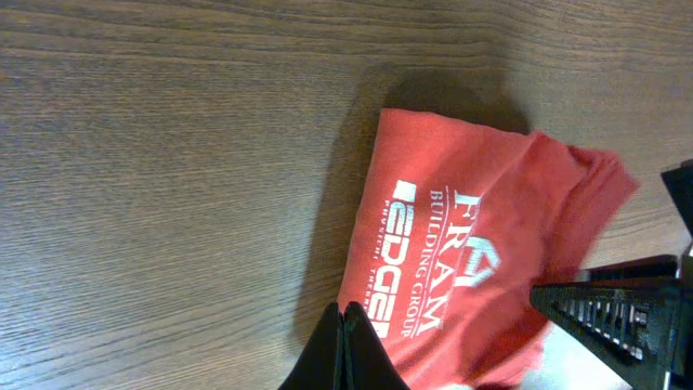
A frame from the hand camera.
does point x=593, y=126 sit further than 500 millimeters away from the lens no
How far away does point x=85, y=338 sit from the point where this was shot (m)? ~0.187 meters
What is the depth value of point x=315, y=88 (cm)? ~19.4 centimeters
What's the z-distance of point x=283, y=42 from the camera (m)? ~0.179 meters
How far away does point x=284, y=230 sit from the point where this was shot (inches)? ~8.4 inches
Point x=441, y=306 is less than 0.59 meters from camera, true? yes
